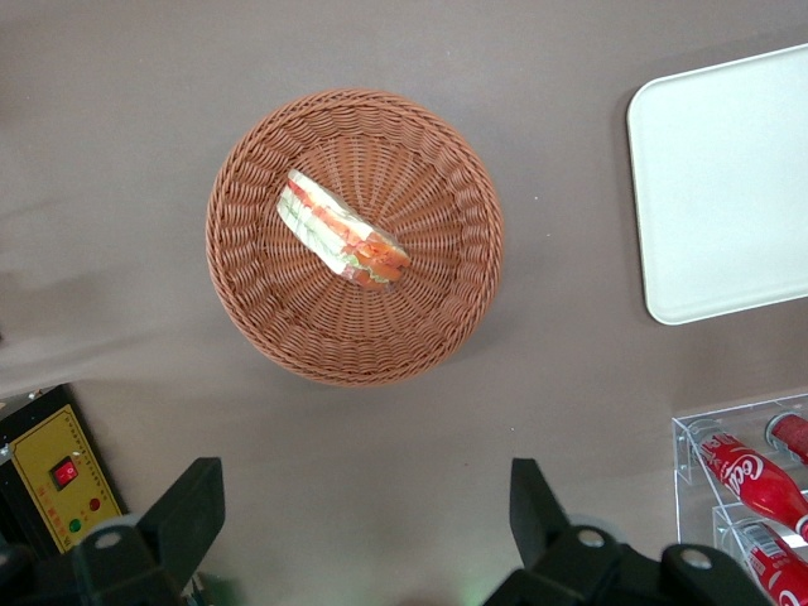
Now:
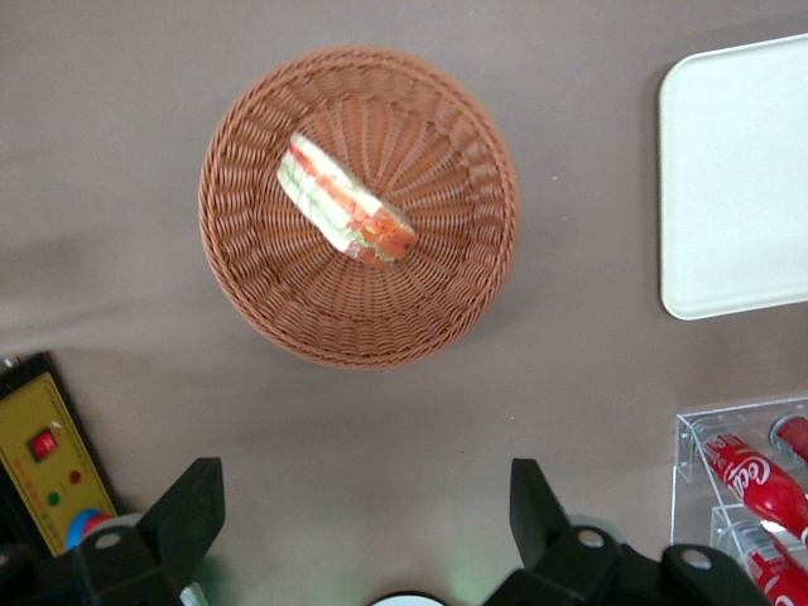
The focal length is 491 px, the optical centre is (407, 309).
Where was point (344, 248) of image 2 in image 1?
[339, 271]
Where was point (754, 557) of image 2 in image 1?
[756, 554]
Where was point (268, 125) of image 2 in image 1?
[267, 164]
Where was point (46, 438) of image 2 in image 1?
[67, 467]
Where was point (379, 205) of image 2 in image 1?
[371, 230]
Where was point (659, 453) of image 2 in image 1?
[658, 458]
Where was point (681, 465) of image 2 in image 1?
[680, 468]
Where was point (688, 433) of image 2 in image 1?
[684, 436]
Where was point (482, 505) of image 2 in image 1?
[489, 517]
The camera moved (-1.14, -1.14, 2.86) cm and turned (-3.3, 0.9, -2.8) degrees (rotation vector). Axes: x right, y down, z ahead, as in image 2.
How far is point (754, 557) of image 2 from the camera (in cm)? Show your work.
Match in image 1: (756, 554)
Lens distortion: small
With the camera's turn undone = (756, 554) rotated by (3.3, -0.9, 2.8) degrees = (724, 533)
Shift in x = 724 - 754 = -30 px
Pixels from centre = 724 - 407 = 317 px
Depth = (focal length * move right - pixels from centre * move ahead) / shift = (491 * (-1.14) - 317 * 2.86) / (-30) = (-559.74 - 906.62) / (-30) = -1466.36 / (-30) = 48.9 cm
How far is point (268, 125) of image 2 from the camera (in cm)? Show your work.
Match in image 1: (267, 164)
Lens distortion: small
With the camera's turn undone = (267, 164) rotated by (3.3, -0.9, 2.8) degrees = (264, 125)
Shift in x = 264 - 268 = -4 px, too small to triangulate
Estimated depth ~ 44.7 cm
